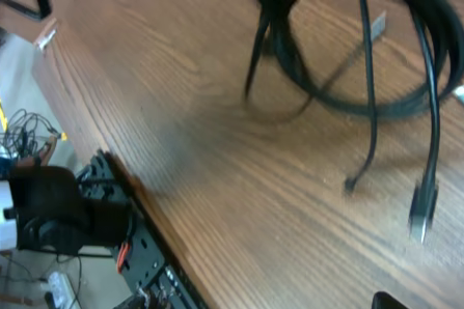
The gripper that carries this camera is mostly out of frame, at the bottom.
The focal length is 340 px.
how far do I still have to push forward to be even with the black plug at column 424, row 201 The axial distance from the jaws to the black plug at column 424, row 201 is 0.209 m.
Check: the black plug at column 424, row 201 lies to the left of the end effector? No
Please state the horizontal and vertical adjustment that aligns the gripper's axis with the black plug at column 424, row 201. The sideways and vertical offset from the gripper's axis to the black plug at column 424, row 201 is 0.143 m right and 0.074 m down.
